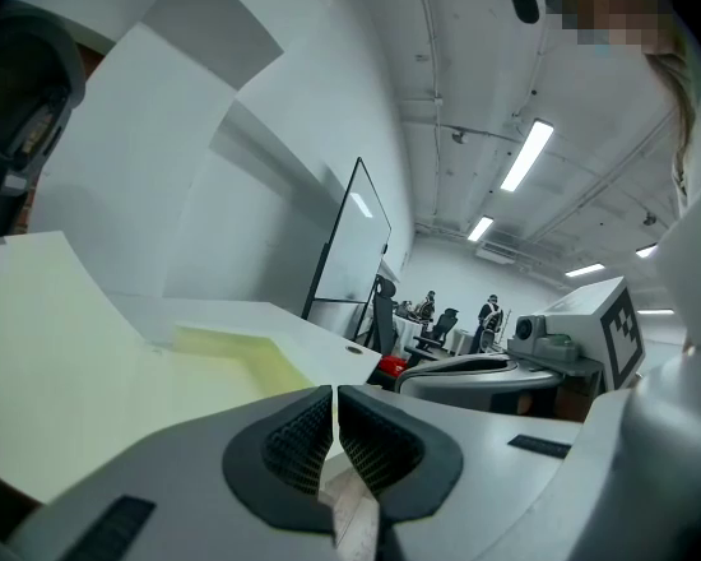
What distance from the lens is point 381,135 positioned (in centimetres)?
162.7

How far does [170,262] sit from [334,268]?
855 mm

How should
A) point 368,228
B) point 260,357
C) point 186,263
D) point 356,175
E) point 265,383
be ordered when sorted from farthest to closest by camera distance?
point 368,228 → point 356,175 → point 186,263 → point 260,357 → point 265,383

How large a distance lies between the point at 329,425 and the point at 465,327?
5211mm

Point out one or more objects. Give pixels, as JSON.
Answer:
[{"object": "folder", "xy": [77, 365]}]

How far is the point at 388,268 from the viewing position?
3531mm

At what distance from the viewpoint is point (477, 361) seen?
13.6 cm

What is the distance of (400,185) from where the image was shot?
8.830ft

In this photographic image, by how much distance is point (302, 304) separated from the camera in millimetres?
1498

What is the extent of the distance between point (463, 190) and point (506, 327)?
3.402m

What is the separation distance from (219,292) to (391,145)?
222.0cm

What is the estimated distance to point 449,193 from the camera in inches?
135.43

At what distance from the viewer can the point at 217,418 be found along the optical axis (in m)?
0.056

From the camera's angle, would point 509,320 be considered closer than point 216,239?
No

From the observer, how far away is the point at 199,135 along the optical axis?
0.392m

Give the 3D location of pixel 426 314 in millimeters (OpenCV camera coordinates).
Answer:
(1263, 549, 3082)

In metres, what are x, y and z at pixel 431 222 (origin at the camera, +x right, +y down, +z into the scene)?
(2.037, -1.462, 4.634)

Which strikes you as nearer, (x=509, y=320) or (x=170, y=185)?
(x=170, y=185)
